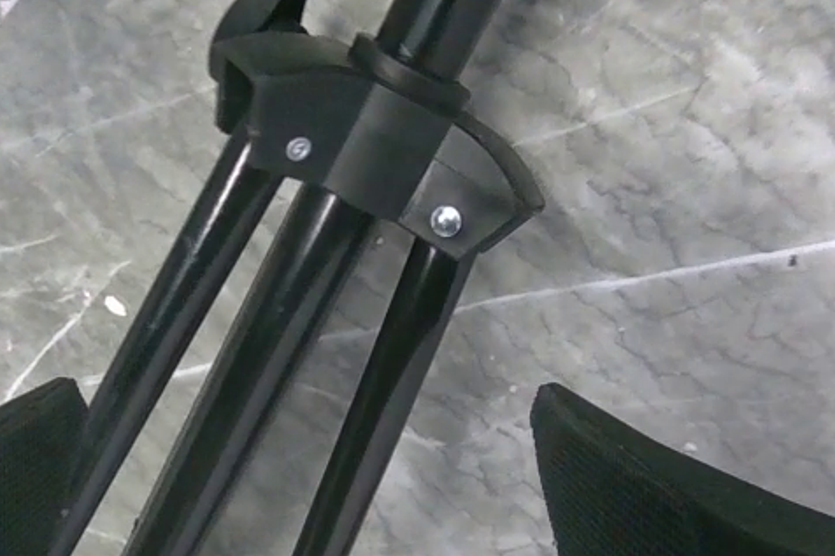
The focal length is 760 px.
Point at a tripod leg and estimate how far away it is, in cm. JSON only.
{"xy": [325, 228], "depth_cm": 15.6}
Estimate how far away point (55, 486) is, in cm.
13.4
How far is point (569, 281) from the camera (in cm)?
19.5
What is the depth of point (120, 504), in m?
0.267
